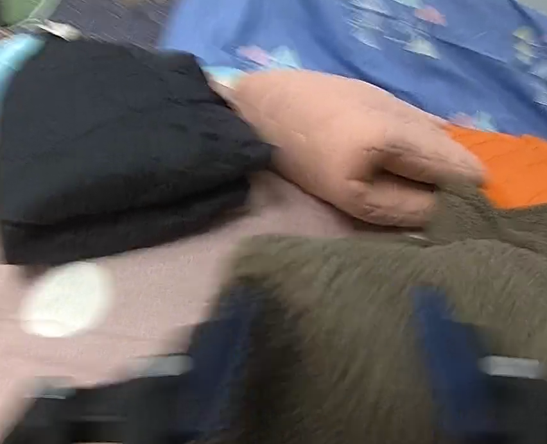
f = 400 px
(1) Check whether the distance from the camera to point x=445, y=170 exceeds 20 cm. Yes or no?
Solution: Yes.
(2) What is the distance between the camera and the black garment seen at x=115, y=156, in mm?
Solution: About 285 mm.
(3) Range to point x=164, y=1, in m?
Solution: 0.946 m or so.
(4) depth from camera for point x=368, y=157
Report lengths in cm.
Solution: It's roughly 31.0 cm from the lens.
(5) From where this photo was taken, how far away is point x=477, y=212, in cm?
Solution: 35.1 cm, roughly.
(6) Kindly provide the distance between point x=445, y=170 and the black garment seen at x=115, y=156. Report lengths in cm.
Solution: ~29.9 cm
